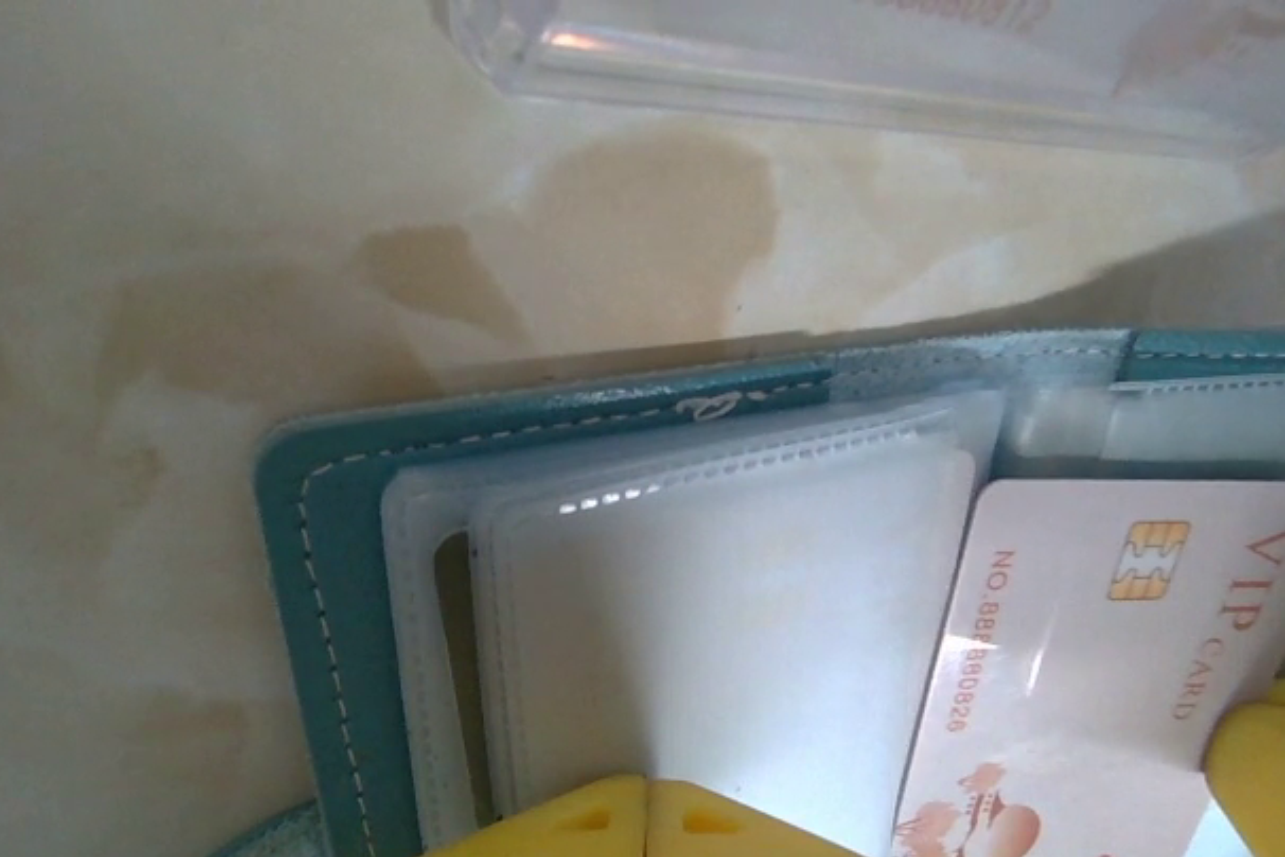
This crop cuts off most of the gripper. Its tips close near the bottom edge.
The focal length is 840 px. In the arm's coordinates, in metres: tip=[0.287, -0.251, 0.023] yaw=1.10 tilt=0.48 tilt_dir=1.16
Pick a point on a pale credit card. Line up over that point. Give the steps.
Pale credit card: at (1122, 609)
Spot straight below the gripper: (606, 763)
Offset right in the image ≈ 0.064 m
Offset up in the image ≈ 0.015 m
Image right, in the arm's axes = (cos(yaw), sin(yaw)) = (cos(1.10), sin(1.10)) = (0.454, 0.891)
Image up, in the arm's axes = (-sin(yaw), cos(yaw)) = (-0.891, 0.454)
Move = offset right × image right + offset up × image up = 0.064 × (0.454, 0.891) + 0.015 × (-0.891, 0.454) = (0.016, 0.064) m
New position = tip + move = (0.287, -0.251) + (0.016, 0.064) = (0.303, -0.187) m
Length of the move = √(0.016² + 0.064²) = 0.066 m
Already lined up (within 0.02 m)? 0.066 ≥ 0.02, so no
